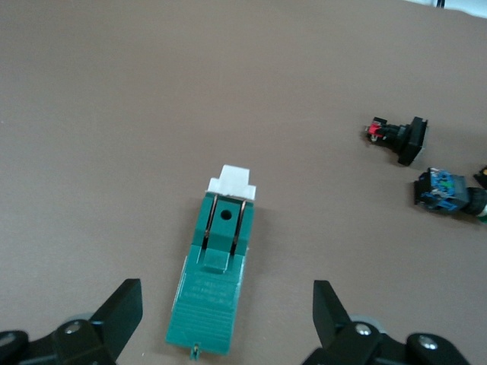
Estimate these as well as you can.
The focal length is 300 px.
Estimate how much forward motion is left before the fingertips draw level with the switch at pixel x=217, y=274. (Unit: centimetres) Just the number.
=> 5.0
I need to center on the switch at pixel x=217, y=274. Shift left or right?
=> left
